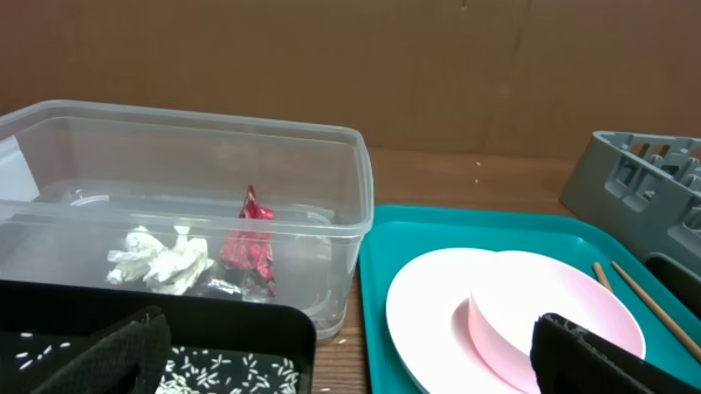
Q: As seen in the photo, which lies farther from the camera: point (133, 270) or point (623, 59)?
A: Point (623, 59).
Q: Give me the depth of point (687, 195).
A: 37.2 cm.
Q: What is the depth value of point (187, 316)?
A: 25.3 cm.
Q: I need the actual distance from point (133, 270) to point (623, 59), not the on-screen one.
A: 71.5 cm.
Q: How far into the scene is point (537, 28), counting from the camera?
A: 55.3 cm.
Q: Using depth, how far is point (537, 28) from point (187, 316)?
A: 58.8 cm.
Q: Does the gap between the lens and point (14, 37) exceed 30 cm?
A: Yep.
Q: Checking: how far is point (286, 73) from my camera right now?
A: 56.2 cm.
